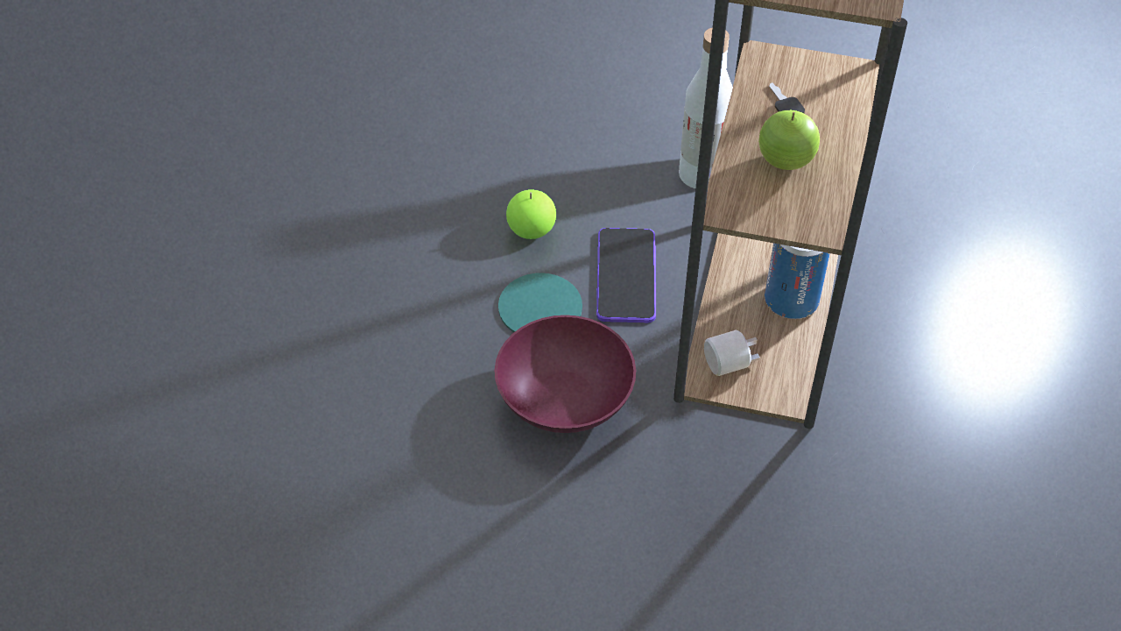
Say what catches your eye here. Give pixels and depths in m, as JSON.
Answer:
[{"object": "charger", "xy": [729, 352], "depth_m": 1.727}, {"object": "phone", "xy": [626, 275], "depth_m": 1.850}]

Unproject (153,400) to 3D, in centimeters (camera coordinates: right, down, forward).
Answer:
(-46.8, 9.7, 174.0)

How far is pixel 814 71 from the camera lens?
5.437 feet

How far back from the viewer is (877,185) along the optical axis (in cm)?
196.0

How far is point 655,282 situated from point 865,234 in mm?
282

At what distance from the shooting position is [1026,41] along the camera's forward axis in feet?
7.016

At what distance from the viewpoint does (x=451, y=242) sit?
189.5 centimetres

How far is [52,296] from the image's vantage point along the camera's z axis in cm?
183.7

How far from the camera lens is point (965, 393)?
1.750 metres

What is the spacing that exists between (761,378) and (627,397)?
174mm

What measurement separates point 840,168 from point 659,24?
26.26 inches

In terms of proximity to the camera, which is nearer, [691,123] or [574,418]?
[574,418]

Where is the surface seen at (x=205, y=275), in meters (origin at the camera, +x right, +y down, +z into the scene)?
(-0.436, -0.049, 1.859)

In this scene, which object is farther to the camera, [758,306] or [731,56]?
[731,56]

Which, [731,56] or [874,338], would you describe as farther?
[731,56]

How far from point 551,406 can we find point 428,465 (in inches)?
6.20

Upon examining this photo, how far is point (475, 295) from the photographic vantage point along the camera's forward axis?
184.0 cm

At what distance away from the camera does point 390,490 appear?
1.664 m
